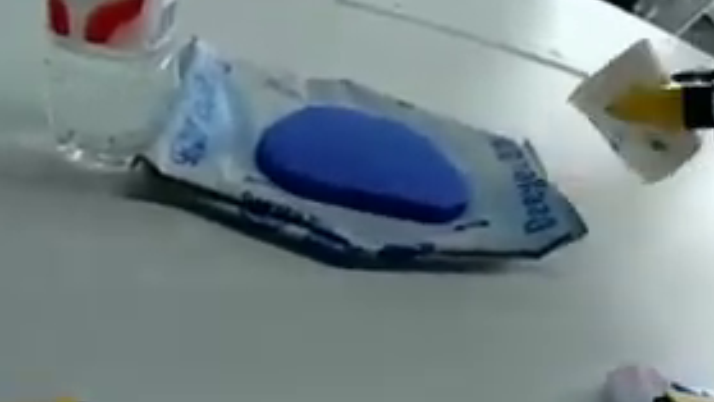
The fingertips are 5.0 centimeters off the table.
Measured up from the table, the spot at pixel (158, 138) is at 1.9 centimeters.
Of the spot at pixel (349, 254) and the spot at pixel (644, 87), the spot at pixel (644, 87) is higher.
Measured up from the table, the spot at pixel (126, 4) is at 8.3 centimeters.
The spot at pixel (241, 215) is 0.0 centimeters above the table.
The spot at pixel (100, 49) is 6.3 centimeters above the table.
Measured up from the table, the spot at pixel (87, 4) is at 8.1 centimeters.
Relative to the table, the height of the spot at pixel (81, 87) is 4.3 centimeters.
